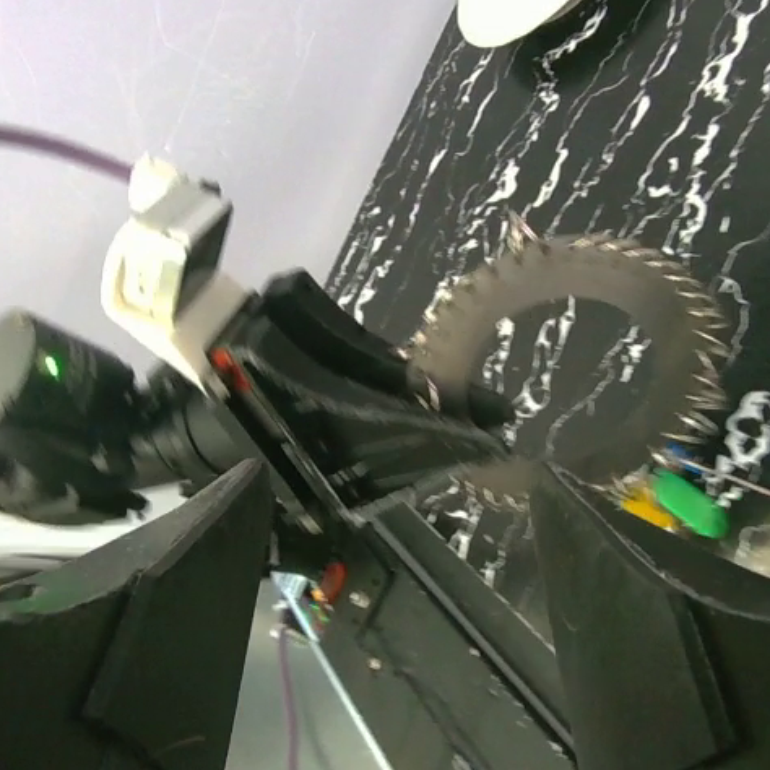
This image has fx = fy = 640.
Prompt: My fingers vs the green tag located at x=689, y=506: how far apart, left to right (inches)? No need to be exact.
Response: From here, 6 in to the right.

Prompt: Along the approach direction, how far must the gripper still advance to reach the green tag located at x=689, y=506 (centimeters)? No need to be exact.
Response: 10 cm more.

